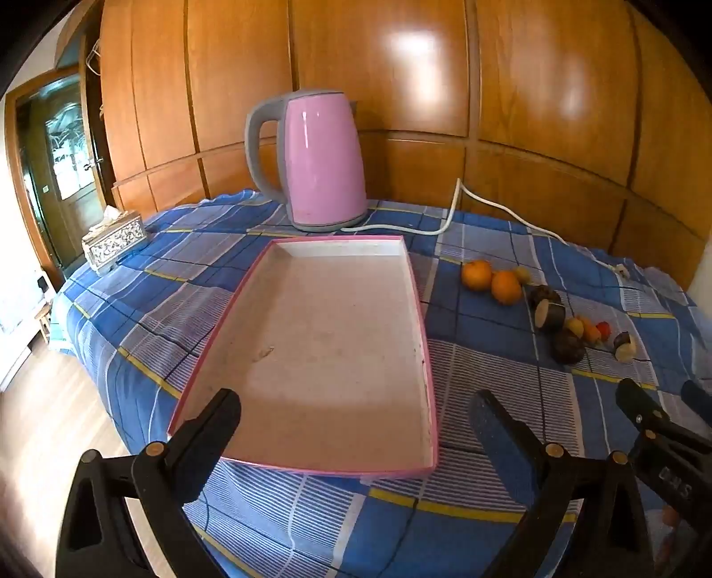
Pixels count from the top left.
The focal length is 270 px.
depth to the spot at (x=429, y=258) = 37.3 cm.
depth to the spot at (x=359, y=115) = 47.5 cm.
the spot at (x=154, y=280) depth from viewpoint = 39.1 cm.
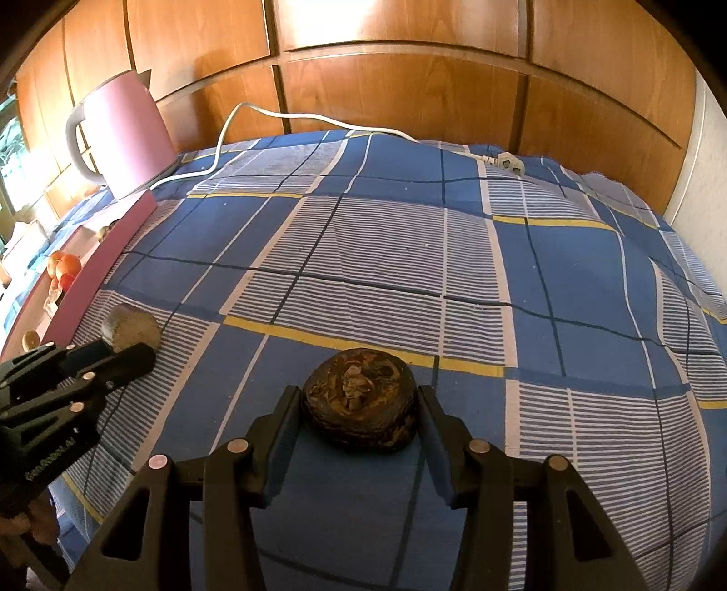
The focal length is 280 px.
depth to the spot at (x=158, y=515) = 4.1 cm.
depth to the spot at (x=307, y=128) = 40.1 cm.
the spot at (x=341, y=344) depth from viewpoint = 14.7 cm.
